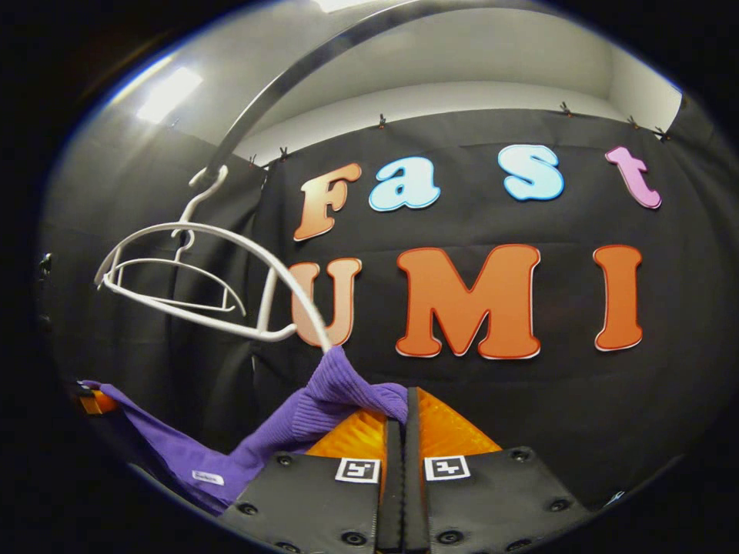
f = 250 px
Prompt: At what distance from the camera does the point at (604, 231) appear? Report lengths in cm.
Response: about 43.9 cm

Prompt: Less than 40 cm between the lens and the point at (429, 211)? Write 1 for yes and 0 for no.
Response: 0

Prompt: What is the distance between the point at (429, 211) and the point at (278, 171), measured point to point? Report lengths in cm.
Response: about 91.1 cm

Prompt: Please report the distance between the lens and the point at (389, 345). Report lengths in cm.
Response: about 67.0 cm

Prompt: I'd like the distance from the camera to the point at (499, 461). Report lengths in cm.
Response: about 5.3 cm

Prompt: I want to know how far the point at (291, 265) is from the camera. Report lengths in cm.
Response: about 91.6 cm

